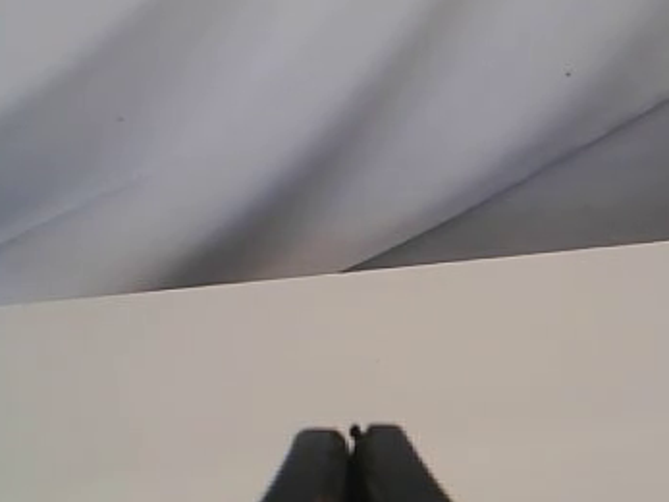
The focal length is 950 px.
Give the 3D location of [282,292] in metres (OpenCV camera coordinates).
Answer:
(-0.038, 0.030, 0.693)

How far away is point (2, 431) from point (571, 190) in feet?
2.04

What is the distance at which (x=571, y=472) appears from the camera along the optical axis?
45.2cm

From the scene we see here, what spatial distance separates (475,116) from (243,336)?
0.41 metres

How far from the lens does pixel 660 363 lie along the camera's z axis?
1.746 ft

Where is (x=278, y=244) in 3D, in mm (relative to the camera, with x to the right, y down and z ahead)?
(-58, -7, 991)

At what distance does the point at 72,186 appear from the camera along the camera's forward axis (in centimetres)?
98.3

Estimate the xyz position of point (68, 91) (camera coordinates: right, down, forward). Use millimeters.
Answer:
(-260, -155, 938)

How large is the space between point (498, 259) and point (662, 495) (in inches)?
11.44

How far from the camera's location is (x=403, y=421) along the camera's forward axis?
511 mm

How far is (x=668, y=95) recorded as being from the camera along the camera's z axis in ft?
3.06

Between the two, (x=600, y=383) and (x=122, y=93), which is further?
(x=122, y=93)

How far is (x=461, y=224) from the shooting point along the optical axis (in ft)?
3.23

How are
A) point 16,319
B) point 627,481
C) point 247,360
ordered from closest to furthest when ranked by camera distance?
point 627,481 → point 247,360 → point 16,319

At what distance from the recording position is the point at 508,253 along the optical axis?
999 millimetres

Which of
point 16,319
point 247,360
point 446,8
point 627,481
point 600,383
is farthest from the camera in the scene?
point 446,8

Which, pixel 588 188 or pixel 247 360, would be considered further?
pixel 588 188

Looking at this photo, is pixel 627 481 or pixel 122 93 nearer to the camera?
pixel 627 481

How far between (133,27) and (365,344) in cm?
46.5

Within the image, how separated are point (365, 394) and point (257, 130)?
45.9 centimetres

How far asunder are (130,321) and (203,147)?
0.31 m

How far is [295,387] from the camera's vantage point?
0.56 m

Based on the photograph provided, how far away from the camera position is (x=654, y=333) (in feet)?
1.86
